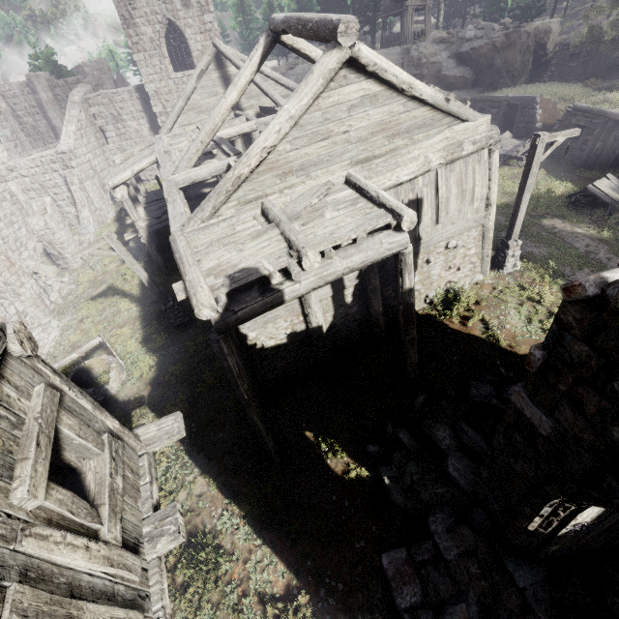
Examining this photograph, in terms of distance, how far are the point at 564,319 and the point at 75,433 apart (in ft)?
18.8

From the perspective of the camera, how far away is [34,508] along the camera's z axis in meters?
2.62

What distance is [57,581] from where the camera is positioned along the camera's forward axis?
8.20ft

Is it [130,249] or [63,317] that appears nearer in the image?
[63,317]

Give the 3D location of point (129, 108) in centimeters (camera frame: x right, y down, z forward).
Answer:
(-1399, -1556, 2400)

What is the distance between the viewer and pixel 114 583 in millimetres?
3078

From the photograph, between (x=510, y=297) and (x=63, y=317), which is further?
(x=63, y=317)

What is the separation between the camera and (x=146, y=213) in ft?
56.7

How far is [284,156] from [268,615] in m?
10.0

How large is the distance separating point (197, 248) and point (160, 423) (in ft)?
11.9

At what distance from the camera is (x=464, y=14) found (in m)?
38.8

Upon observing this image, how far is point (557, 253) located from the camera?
1252cm

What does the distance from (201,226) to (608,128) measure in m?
21.7

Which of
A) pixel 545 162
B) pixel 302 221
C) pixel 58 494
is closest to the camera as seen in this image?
pixel 58 494

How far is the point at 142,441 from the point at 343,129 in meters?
7.54

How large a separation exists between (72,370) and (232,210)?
1235 cm

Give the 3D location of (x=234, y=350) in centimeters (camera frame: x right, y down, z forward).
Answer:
(-157, 86, 649)

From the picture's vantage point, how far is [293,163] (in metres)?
7.17

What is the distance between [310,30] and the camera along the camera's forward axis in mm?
6676

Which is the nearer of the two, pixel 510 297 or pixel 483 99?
pixel 510 297

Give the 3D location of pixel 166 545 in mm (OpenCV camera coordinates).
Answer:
(-1775, 2943, 3852)

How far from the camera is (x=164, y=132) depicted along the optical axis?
55.6 feet

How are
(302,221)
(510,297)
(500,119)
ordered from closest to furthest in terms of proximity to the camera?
(302,221) → (510,297) → (500,119)
